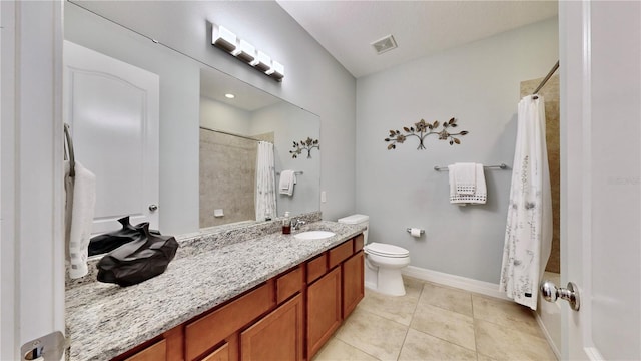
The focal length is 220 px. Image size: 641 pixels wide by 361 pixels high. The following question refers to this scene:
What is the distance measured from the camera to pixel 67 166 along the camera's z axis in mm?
534

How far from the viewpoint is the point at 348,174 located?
9.36 ft

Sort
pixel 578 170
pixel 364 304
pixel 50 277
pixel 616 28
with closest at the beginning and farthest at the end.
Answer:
pixel 50 277, pixel 616 28, pixel 578 170, pixel 364 304

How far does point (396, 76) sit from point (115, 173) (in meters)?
2.88

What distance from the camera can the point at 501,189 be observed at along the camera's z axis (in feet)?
7.16

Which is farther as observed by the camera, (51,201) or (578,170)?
(578,170)

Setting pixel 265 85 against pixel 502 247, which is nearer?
pixel 265 85

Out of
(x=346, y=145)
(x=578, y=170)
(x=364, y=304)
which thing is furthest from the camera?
(x=346, y=145)

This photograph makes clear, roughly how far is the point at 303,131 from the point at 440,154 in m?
1.57

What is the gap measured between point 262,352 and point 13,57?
1.19 m

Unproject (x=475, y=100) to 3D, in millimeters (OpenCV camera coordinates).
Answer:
(1636, -842, 2285)

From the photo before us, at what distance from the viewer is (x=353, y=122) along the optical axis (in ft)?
9.77

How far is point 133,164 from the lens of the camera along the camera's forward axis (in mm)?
1041

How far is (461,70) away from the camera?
237 cm

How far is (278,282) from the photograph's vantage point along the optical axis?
108 centimetres

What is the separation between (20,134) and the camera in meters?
0.32

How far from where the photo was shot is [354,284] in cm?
180

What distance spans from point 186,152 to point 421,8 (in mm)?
2200

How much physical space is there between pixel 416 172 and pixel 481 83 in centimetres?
112

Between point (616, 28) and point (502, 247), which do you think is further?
point (502, 247)

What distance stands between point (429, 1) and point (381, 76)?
1055 millimetres

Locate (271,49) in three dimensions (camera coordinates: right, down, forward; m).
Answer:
(-0.40, -1.09, 1.79)

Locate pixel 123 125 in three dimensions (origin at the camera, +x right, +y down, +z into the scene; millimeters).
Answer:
(-913, -253, 1003)
